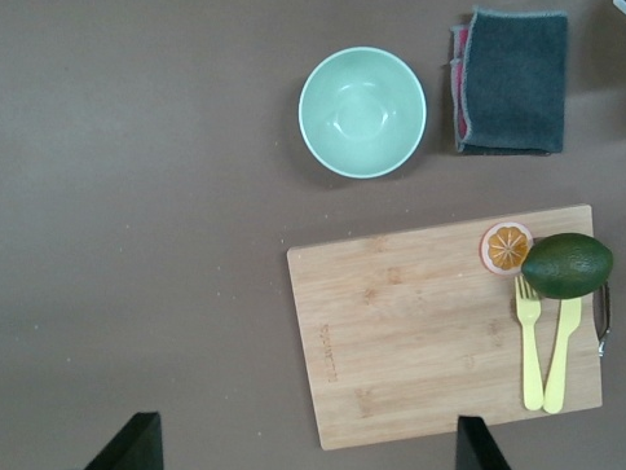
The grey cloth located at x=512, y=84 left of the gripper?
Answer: No.
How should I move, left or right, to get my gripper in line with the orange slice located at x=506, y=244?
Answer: right
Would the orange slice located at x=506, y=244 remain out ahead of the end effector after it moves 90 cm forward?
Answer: No.
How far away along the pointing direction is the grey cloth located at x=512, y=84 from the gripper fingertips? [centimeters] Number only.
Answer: 35.9
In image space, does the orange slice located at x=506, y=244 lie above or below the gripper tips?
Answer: Above.
